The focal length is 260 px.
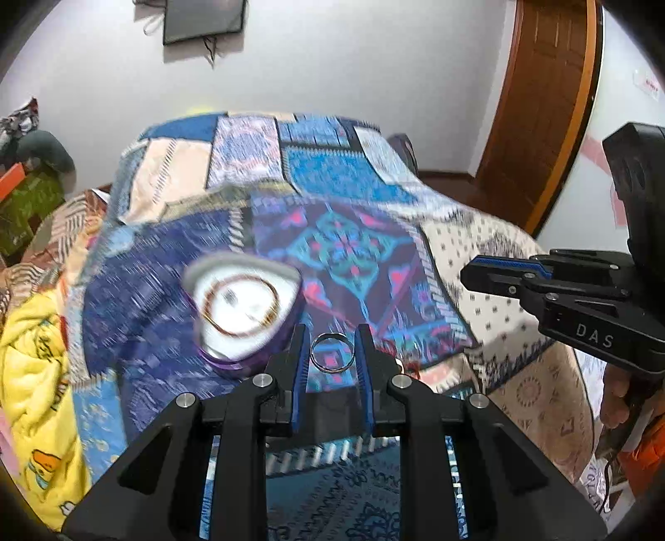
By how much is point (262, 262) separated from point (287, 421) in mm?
160

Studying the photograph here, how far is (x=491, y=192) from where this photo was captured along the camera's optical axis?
1.753 metres

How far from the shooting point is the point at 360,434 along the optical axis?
0.150 meters

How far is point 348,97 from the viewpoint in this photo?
1.249 meters

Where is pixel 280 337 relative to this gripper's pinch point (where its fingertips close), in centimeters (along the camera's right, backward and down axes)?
(-3.8, -4.7, 1.5)

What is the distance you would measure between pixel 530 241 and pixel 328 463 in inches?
16.39

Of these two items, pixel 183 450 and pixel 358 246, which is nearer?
pixel 183 450

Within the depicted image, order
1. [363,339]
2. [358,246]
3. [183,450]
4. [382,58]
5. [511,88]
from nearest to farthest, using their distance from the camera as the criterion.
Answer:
[183,450], [363,339], [358,246], [382,58], [511,88]

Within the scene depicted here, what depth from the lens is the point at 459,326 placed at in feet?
0.769

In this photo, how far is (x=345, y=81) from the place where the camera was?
1.169 metres

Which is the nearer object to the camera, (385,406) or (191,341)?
(385,406)

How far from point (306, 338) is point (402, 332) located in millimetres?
140

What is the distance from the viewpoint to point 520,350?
7.40 inches

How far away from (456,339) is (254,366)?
185 mm

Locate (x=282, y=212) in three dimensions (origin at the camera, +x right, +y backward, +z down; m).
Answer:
(-0.058, -0.279, -0.062)

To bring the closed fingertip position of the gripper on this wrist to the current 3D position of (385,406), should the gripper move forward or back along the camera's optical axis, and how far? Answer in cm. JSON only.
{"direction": "back", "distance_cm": 6.1}

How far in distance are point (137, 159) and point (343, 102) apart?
1229 millimetres

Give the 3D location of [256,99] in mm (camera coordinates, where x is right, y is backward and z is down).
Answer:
(-408, -1095, -890)

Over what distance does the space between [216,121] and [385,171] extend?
487 mm

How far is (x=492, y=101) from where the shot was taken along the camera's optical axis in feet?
4.741

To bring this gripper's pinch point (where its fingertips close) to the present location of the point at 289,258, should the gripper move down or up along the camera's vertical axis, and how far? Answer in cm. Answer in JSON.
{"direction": "up", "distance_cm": 4.4}

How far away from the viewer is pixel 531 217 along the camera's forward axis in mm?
960

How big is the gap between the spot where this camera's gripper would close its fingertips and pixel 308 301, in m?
0.098

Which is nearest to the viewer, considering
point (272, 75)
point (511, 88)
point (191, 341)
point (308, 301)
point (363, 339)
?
point (363, 339)

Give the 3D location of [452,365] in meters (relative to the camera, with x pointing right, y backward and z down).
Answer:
(0.105, -0.197, 0.085)

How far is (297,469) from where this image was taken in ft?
0.398

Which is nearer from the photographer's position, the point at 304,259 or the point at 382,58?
the point at 304,259
